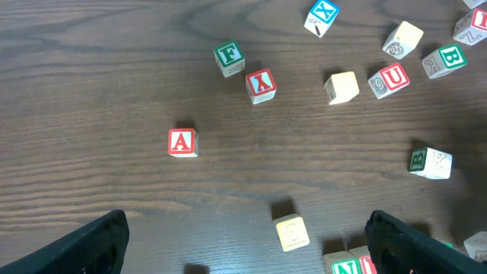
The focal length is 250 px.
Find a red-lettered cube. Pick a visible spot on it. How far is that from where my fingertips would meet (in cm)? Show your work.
Where the fingertips would meet: pixel (242, 224), depth ≈ 9.5 cm
Red-lettered cube: pixel (183, 144), depth ≈ 28.7 cm
Ahead = object depth − fingertip depth = 28.7 − 9.5 = 19.2 cm
Right of the fingertips ≈ -7.0 cm
Down from the fingertips ≈ -2.6 cm
Distance = √(ahead² + right² + down²) = √(19.2² + (-7.0)² + (-2.6)²) = 20.6 cm
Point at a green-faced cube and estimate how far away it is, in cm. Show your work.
Location: (229, 54)
Opposite edges: (223, 44), (237, 72)
Size in pixels = √((237 − 223)² + (72 − 44)²) = 31 px
Physical size ≈ 3.9 cm
Distance from the camera = focal length × physical size / size in pixels = 250 × 3.9 / 31 = 31.5 cm
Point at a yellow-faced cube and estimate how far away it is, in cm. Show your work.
Location: (290, 224)
Opposite edges: (286, 216), (297, 247)
Size in pixels = √((297 − 286)² + (247 − 216)²) = 33 px
Physical size ≈ 3.4 cm
Distance from the camera = focal length × physical size / size in pixels = 250 × 3.4 / 33 = 25.8 cm
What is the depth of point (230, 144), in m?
0.318
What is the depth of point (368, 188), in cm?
31.0
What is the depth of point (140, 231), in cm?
29.8
